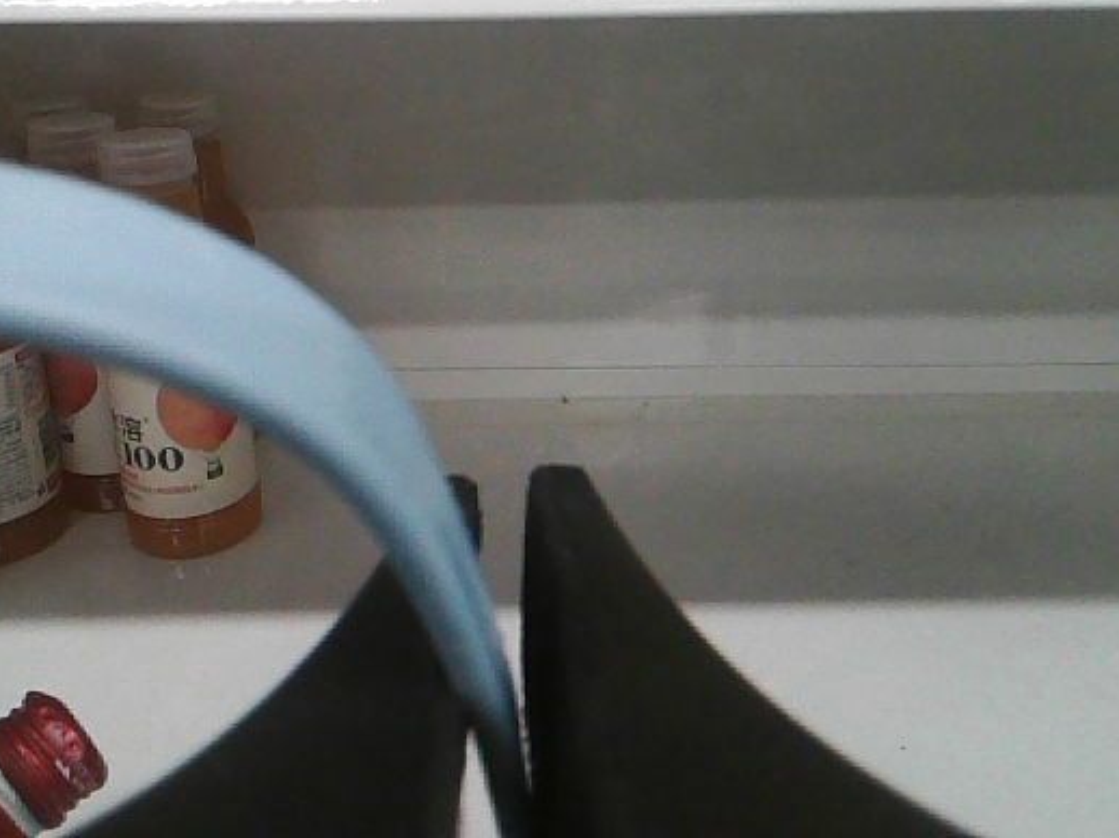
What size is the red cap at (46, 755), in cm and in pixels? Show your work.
True span ≈ 3.0 cm
Edges: (13, 711), (79, 799)
Span in the image = sqrt((79 - 13)^2 + (799 - 711)^2) = 110 px
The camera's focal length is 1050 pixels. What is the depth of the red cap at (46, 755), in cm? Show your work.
Distance from the camera = focal length * true span / span in the image = 1050 * 3.0 / 110 = 28.6 cm
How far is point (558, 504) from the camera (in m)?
0.103
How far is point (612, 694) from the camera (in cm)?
7.3
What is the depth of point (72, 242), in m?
0.079
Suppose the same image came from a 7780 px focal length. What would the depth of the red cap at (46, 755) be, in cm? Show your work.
Distance from the camera = focal length * true span / span in the image = 7780 * 3.0 / 110 = 212.2 cm
